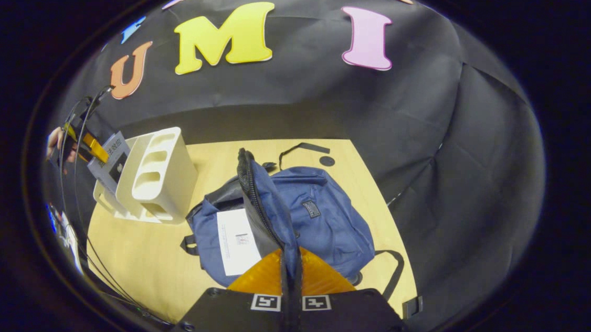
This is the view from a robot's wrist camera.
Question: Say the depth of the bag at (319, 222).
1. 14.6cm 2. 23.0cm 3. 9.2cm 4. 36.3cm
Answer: 4.

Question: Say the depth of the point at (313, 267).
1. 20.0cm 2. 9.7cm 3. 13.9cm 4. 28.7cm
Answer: 2.

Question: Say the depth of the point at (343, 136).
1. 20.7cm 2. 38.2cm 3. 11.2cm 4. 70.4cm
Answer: 4.

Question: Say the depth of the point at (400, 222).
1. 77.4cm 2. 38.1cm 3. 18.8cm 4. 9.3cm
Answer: 1.

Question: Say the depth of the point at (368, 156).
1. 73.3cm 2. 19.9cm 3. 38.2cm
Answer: 1.

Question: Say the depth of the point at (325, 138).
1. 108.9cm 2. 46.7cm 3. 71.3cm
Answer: 3.

